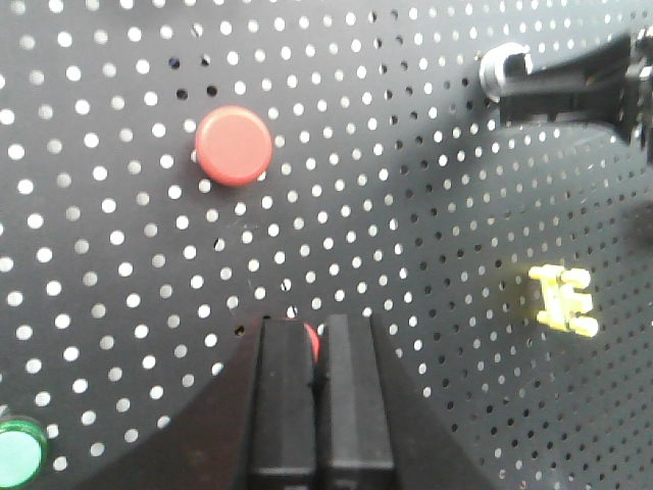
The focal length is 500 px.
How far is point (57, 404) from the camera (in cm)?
23.9
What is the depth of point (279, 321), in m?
0.107
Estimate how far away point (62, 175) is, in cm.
24.1
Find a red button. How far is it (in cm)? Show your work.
Pixel: (232, 138)
Edges: (234, 106), (234, 186)
Apparent size = 186 - 106 = 80 px
True size ≈ 4.0 cm
Distance from the camera = focal length * true size / apparent size = 500 * 4.0 / 80 = 25.0 cm
